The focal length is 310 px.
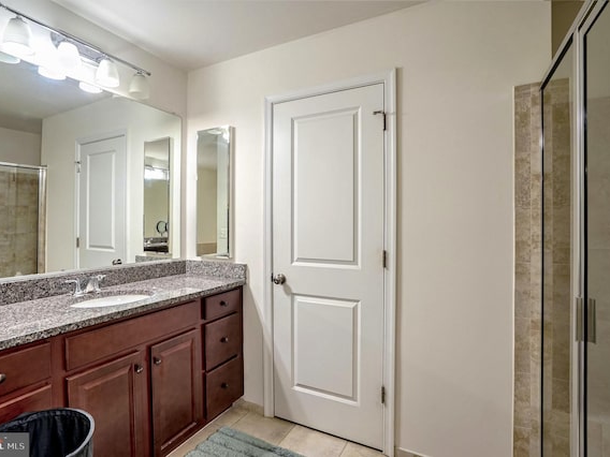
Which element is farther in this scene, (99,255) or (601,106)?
(99,255)

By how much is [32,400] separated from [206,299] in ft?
2.93

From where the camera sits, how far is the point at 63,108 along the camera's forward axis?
1.77 m

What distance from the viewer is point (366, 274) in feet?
5.91

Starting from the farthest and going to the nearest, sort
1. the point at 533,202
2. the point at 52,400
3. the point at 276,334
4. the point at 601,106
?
the point at 276,334
the point at 533,202
the point at 52,400
the point at 601,106

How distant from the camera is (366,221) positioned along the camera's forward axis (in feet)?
5.91

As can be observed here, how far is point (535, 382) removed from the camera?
145 cm

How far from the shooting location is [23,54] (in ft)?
5.01

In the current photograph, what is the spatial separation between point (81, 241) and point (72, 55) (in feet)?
3.46

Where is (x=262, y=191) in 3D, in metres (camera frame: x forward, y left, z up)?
(2.11, 0.29, 0.25)

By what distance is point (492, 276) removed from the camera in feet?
5.05

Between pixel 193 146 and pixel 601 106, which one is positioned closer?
pixel 601 106

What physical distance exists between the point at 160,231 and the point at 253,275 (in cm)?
80

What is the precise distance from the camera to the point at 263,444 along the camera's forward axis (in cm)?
179

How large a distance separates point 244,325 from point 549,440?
5.59 ft

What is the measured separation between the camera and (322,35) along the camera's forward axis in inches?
75.6

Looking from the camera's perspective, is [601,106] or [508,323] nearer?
[601,106]

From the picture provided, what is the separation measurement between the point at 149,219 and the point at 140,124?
2.16ft

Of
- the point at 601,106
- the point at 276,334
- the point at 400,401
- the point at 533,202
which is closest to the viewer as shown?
the point at 601,106

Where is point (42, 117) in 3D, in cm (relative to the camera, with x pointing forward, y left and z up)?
(169, 145, 61)

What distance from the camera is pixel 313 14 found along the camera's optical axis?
1756 mm

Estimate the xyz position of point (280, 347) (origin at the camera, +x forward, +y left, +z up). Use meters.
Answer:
(2.07, 0.16, -0.79)

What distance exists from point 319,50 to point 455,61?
792mm
